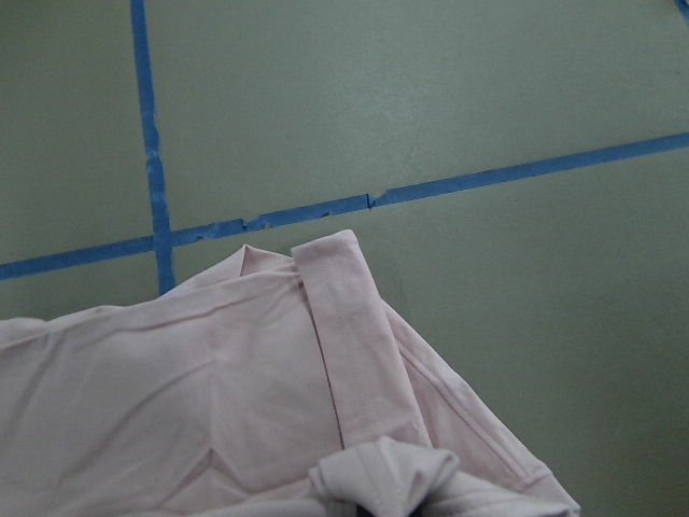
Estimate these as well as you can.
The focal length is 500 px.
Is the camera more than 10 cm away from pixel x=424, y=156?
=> yes
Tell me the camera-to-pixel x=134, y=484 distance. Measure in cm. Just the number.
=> 24.3
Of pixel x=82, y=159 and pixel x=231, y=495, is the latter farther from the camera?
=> no
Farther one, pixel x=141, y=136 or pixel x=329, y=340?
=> pixel x=141, y=136
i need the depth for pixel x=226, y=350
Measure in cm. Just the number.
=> 26.7
